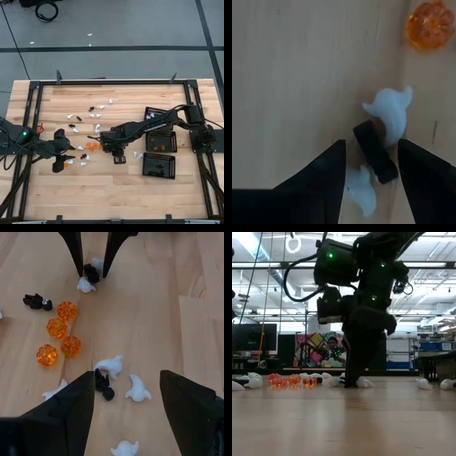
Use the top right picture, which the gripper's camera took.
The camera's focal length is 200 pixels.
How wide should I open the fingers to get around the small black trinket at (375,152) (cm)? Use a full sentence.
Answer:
The breadth of the small black trinket at (375,152) is about 1.1cm.
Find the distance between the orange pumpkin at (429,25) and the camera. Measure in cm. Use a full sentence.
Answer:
The camera is separated from the orange pumpkin at (429,25) by 10.1cm.
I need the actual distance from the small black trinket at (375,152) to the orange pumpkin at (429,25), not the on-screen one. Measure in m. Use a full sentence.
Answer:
Going straight from the small black trinket at (375,152) to the orange pumpkin at (429,25) covers 0.069m.
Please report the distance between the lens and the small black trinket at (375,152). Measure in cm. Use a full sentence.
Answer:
The depth of the small black trinket at (375,152) is 10.4cm.
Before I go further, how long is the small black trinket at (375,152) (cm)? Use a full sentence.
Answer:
The span of the small black trinket at (375,152) along its longest direction is 3.4cm.
